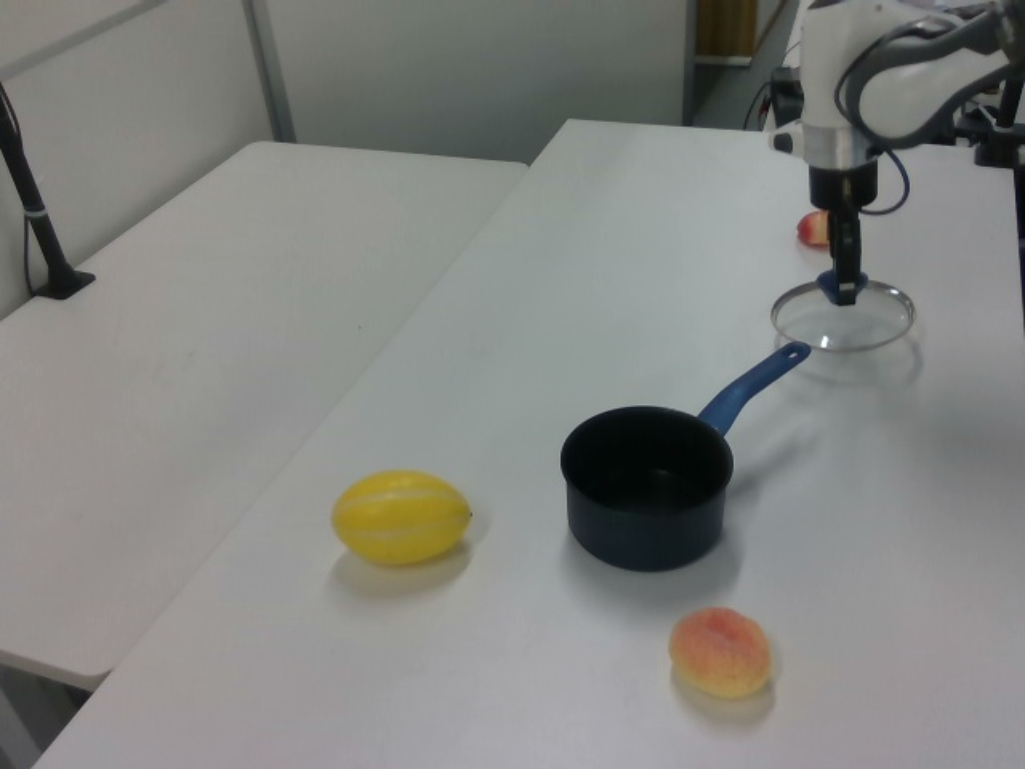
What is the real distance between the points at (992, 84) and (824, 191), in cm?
24.5
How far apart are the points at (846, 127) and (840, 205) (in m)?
0.10
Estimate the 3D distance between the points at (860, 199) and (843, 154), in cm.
6.4
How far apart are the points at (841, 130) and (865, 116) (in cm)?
11.0
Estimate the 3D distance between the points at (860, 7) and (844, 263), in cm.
27.9
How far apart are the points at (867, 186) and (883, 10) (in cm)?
19.3
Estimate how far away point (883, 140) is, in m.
0.96
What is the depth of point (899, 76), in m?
0.92
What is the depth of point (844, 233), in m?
1.12
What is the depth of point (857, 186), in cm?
110.2
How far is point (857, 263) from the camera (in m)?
1.12
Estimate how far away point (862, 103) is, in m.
0.95
